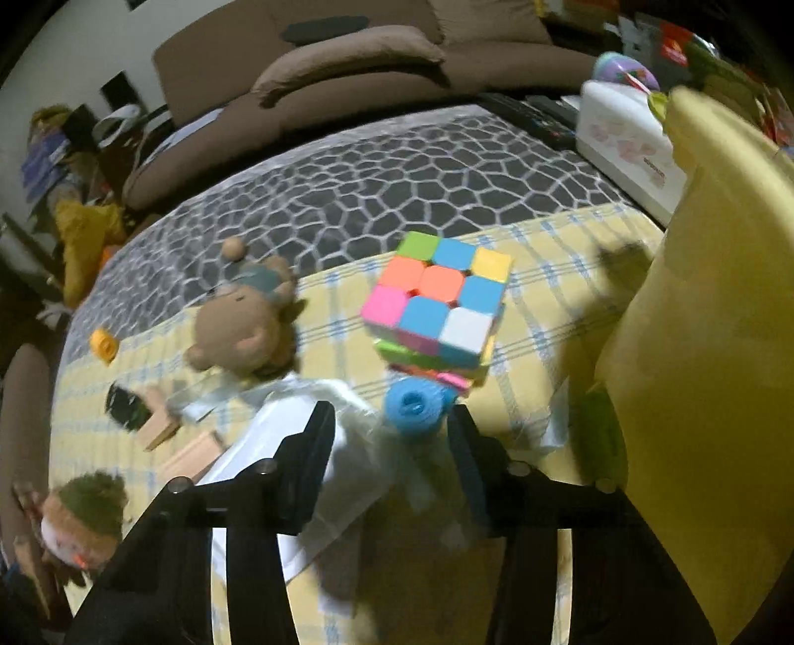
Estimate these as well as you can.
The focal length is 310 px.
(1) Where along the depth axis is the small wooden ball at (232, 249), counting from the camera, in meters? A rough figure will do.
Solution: 0.25 m
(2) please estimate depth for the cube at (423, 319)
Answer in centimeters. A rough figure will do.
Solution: 13 cm
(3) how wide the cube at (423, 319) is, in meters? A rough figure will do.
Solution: 0.02 m
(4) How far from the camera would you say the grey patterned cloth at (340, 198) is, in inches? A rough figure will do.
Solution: 11 in
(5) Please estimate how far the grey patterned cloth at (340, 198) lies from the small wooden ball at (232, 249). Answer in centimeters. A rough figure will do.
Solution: 11 cm
